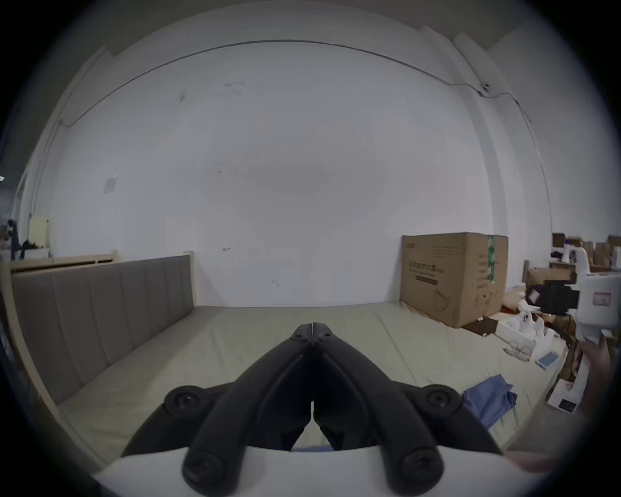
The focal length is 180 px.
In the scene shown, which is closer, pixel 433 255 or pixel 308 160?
pixel 433 255

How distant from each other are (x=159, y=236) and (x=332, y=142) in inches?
58.78

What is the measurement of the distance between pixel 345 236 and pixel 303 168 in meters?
0.555

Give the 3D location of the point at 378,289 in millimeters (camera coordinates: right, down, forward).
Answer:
(496, 297, 1276)

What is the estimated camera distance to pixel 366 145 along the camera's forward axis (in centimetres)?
123.8

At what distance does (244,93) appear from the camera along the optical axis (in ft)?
3.741

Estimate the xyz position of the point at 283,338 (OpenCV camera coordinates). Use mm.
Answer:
(-124, 406, 767)

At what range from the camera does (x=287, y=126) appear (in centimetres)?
118.1

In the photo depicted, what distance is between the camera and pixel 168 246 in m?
1.114

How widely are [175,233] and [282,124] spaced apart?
1.141m

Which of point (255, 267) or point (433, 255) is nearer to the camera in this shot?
point (433, 255)

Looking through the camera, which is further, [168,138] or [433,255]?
[168,138]

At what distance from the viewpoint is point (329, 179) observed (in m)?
1.219

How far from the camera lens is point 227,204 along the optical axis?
115.9 centimetres

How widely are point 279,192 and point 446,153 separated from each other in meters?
1.628

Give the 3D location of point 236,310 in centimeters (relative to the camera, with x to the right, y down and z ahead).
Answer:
(-50.1, 40.9, 113.2)

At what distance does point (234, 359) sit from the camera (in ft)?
1.861

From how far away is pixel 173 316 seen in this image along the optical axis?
2.570ft

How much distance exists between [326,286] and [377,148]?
113.0 centimetres

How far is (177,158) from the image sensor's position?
1106 millimetres

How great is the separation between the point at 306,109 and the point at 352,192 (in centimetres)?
78.4
